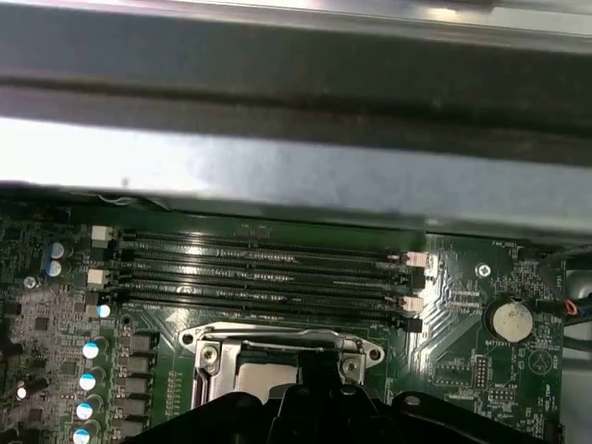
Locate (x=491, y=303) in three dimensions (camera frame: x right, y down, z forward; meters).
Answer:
(0.100, 0.039, 0.185)

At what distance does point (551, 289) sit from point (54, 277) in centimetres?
25.1

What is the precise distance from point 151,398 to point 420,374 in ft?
0.444

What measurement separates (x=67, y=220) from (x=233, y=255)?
87 mm

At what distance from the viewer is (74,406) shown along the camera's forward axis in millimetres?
181

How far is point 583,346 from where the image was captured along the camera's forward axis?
200mm

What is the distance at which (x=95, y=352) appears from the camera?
0.175m

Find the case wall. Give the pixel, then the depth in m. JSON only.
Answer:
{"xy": [277, 176], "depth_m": 0.038}

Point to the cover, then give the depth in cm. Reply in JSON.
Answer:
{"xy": [229, 364], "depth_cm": 17.6}

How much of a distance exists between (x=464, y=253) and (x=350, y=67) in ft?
0.567

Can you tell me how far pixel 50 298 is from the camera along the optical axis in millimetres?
184

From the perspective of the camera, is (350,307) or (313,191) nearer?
(313,191)

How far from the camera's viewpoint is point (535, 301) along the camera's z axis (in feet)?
0.609

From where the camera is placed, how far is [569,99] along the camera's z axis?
38 millimetres

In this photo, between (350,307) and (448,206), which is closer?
(448,206)

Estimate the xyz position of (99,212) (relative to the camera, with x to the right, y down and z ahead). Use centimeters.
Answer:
(-9.9, -0.7, 18.6)

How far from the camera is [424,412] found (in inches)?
3.95

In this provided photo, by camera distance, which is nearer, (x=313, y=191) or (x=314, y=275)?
(x=313, y=191)

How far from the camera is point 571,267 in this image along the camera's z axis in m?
0.202
